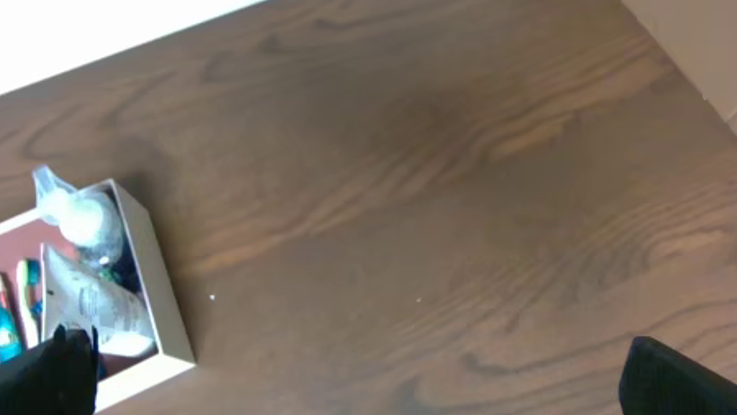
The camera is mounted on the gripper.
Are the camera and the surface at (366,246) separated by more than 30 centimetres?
yes

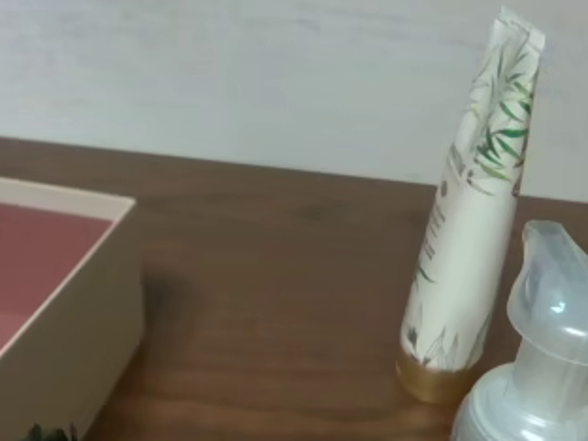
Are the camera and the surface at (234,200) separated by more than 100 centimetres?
no

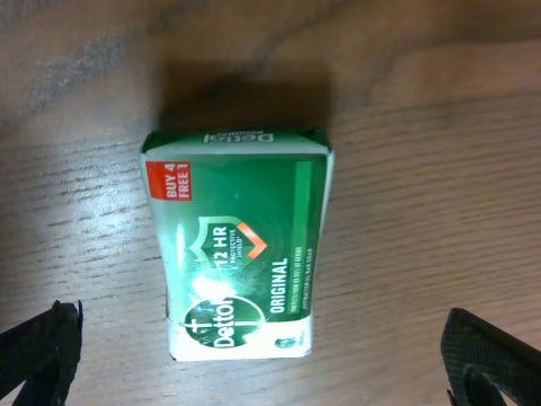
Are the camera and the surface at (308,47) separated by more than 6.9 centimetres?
yes

